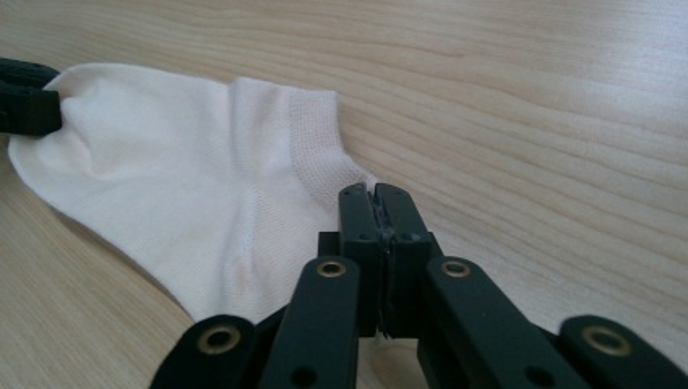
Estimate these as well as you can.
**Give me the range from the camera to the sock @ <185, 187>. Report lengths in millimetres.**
129

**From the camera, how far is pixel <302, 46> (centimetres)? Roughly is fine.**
19

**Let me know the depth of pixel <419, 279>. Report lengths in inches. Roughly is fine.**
3

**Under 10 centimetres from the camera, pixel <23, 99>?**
no

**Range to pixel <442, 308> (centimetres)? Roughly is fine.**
6

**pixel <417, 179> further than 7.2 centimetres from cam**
yes

